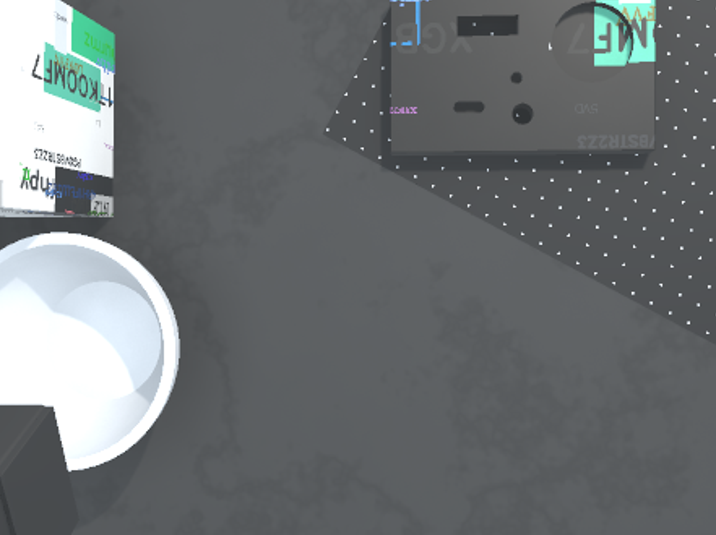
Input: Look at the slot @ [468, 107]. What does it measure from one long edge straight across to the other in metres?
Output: 0.006
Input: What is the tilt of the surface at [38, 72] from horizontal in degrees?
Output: 90
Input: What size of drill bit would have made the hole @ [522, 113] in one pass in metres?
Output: 0.010
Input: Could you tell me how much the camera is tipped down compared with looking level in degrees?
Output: 82
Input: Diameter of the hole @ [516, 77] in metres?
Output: 0.006
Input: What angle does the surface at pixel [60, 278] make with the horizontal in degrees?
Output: 59
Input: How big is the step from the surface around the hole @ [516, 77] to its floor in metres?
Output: 0.006
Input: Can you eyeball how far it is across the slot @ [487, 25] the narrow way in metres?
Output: 0.010
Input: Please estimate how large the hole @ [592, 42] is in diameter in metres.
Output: 0.038
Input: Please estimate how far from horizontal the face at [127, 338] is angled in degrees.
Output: 0
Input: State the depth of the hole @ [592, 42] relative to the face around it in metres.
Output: 0.006
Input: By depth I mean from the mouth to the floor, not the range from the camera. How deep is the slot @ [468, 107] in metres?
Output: 0.006
